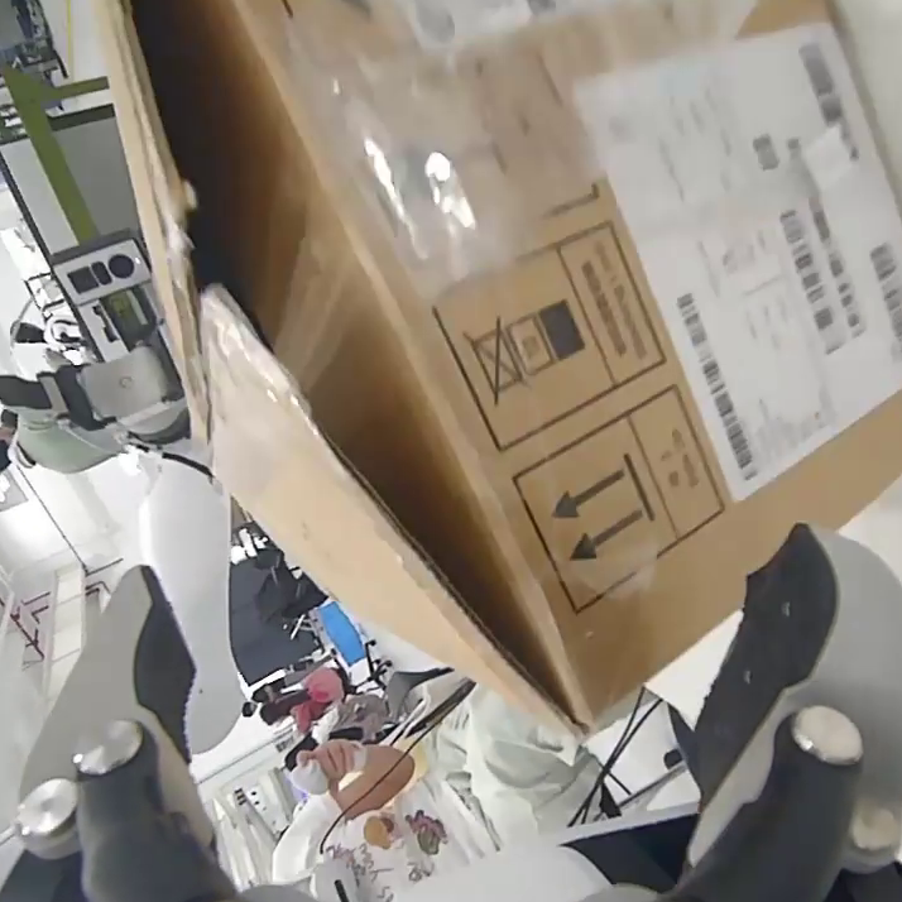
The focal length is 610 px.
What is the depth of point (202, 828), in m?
0.076
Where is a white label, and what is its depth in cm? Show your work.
Location: (783, 281)
Edge pixels: (700, 52), (847, 425)
Size in the image = √((847 − 700)² + (425 − 52)²) = 401 px
Real size ≈ 9.8 cm
Distance = focal length × real size / size in the image = 610 × 9.8 / 401 = 14.9 cm
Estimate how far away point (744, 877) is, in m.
0.063
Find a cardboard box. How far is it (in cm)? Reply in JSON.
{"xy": [509, 465], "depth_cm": 12.2}
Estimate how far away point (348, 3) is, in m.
0.103
